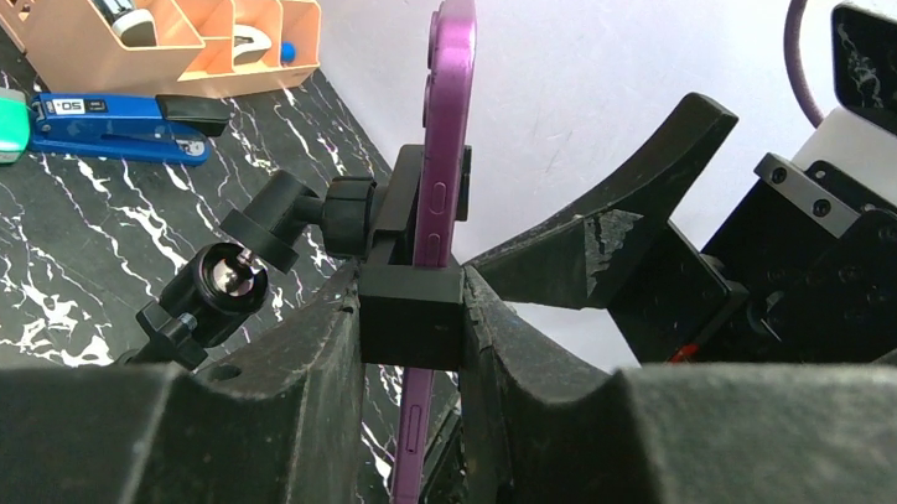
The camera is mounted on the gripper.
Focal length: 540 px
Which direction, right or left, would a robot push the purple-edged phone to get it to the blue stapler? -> left
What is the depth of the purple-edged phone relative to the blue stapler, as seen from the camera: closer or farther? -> closer
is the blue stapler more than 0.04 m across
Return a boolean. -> True
